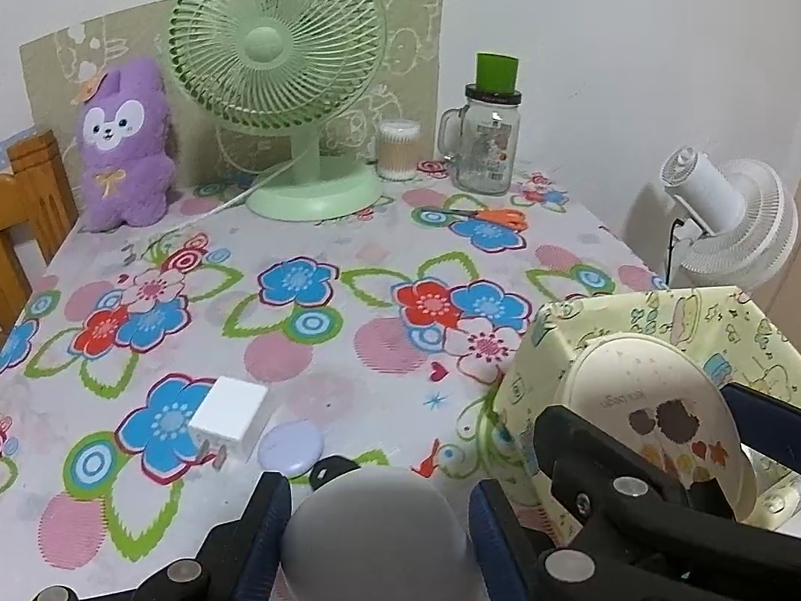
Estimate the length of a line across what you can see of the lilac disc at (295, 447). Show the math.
Actual span ≈ 4.2 cm
Opposite edges: (257, 447), (323, 447)
Apparent span = 323 - 257 = 66 px
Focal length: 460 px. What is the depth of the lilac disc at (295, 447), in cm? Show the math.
Distance = focal length · actual span / apparent span = 460 · 4.2 / 66 = 29.3 cm
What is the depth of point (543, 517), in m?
0.25
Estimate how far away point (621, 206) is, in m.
0.78
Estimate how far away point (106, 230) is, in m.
0.50
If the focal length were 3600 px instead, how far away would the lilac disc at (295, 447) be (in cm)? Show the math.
Distance = focal length · actual span / apparent span = 3600 · 4.2 / 66 = 229.1 cm
